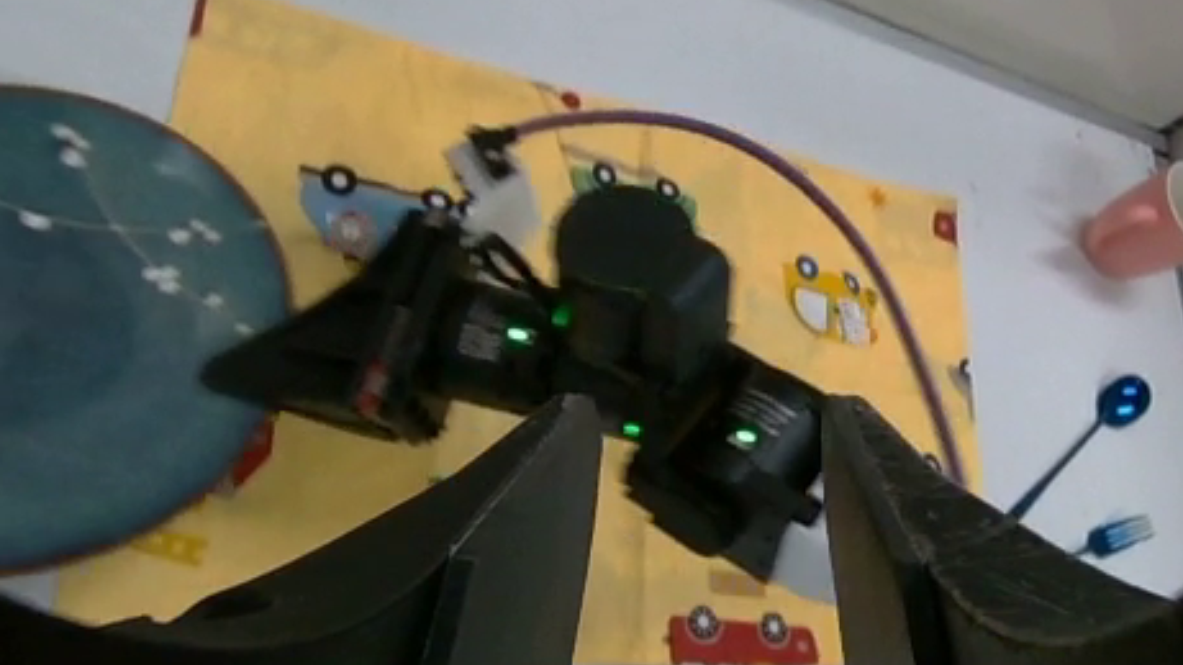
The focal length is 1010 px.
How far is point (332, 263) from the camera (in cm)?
55.1
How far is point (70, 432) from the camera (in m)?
0.431
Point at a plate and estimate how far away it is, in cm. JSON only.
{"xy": [96, 255], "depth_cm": 45.8}
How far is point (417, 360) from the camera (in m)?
0.433
